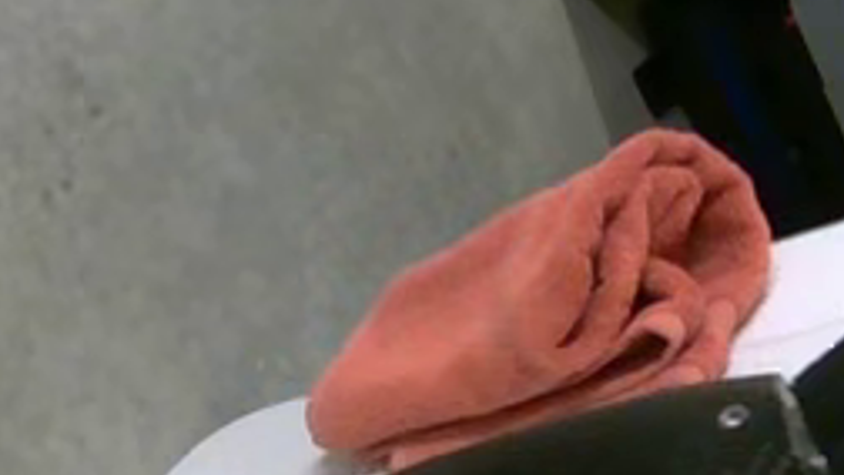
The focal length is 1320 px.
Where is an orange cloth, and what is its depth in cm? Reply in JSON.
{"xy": [607, 292], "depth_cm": 60.4}
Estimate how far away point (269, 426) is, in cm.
90.0
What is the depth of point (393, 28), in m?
1.34
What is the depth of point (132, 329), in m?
0.95
